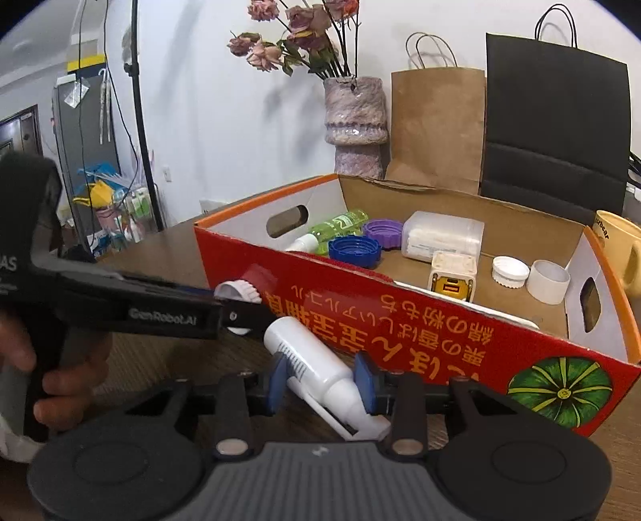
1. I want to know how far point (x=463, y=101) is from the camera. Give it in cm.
40.4 cm.
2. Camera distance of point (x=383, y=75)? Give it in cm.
52.4 cm.
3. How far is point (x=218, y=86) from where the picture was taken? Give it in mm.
868 mm.
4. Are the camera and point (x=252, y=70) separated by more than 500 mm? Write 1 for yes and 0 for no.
1
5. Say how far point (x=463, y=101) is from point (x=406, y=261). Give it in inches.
14.1 in.
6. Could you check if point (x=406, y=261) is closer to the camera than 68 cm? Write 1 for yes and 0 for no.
1
